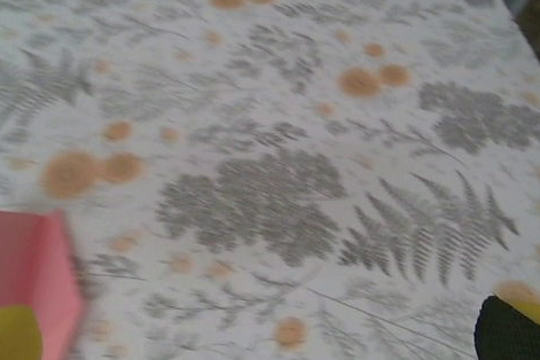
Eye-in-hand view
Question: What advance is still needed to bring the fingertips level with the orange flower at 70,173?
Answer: 25.7 centimetres

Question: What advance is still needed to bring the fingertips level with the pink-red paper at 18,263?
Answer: 17.5 centimetres

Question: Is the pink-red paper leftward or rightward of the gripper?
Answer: left

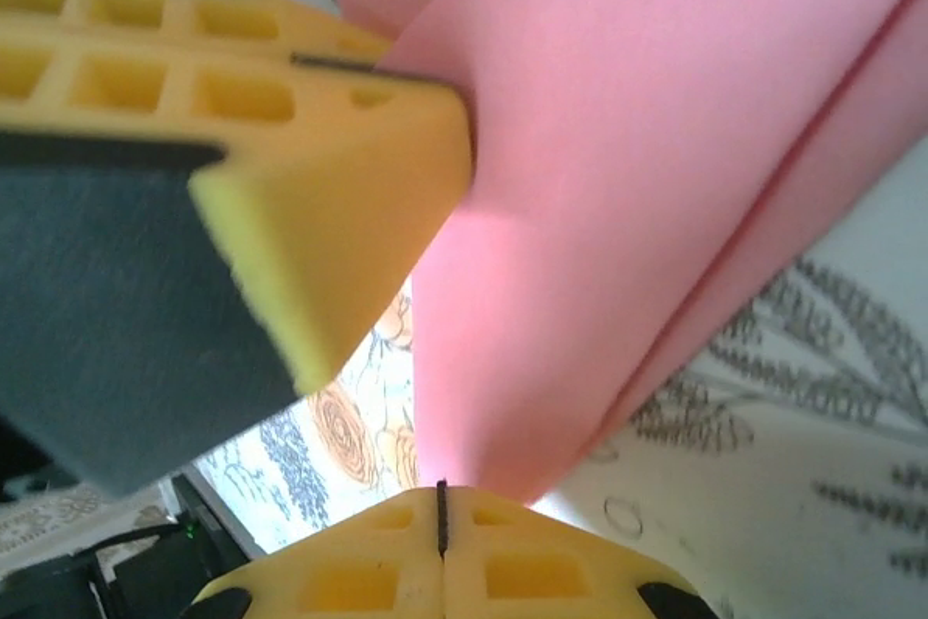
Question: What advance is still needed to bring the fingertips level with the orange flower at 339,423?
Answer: 6.3 centimetres

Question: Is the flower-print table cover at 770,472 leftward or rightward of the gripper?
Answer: right

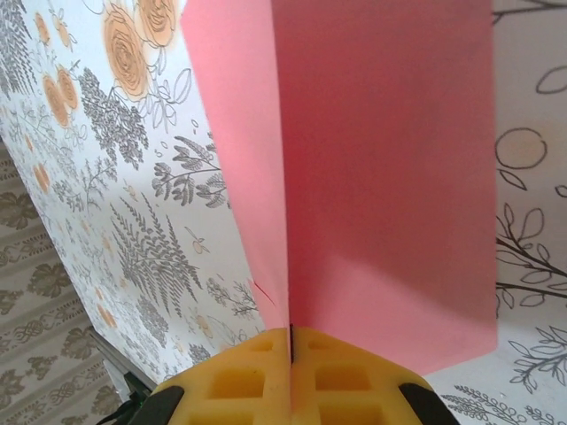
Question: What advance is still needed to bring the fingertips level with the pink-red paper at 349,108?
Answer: 2.9 centimetres

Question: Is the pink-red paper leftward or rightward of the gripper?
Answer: right

